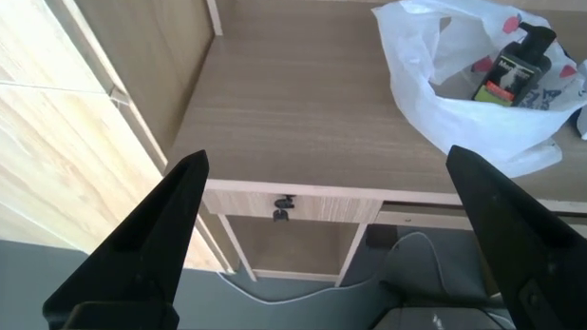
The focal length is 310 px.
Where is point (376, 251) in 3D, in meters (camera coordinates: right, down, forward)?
(0.278, 0.294, 1.055)

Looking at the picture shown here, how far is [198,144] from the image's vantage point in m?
0.454

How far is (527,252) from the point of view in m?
0.083

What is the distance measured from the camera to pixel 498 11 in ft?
1.452

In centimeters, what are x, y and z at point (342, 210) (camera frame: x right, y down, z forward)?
(7.7, 7.4, 50.5)

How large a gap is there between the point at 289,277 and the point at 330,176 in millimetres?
648

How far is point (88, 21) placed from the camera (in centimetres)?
31.0

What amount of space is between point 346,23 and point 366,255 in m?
0.730

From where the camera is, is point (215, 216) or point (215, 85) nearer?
point (215, 85)

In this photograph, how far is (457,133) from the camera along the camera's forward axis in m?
0.358

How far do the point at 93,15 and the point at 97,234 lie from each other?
653 millimetres

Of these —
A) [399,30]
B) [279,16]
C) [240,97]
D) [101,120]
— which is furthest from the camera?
[279,16]

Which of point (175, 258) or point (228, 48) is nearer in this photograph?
point (175, 258)

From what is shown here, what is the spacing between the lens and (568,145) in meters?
0.466

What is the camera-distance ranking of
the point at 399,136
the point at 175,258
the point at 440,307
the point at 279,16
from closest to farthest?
the point at 175,258 → the point at 399,136 → the point at 279,16 → the point at 440,307

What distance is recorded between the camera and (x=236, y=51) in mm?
575

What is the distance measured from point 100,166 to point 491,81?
2.016 ft

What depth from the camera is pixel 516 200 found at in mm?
93

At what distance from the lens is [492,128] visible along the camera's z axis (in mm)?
338

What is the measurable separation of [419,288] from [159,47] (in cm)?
97.3

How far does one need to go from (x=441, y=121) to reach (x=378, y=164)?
0.349 ft

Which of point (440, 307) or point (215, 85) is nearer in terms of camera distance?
point (215, 85)

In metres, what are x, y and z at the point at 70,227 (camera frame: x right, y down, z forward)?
(-0.559, 0.157, 0.782)
